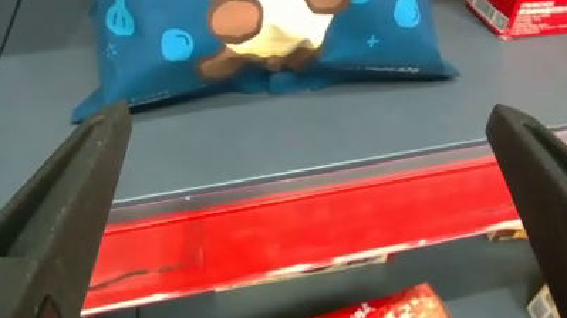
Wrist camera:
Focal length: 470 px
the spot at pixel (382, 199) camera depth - 0.23 m.
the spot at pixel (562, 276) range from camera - 0.09 m.
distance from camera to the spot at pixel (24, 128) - 0.24 m.
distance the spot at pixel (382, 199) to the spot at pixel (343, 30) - 0.09 m.
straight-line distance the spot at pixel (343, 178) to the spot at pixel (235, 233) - 0.06 m.
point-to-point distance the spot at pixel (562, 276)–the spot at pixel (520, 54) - 0.24 m.
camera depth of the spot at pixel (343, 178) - 0.22 m.
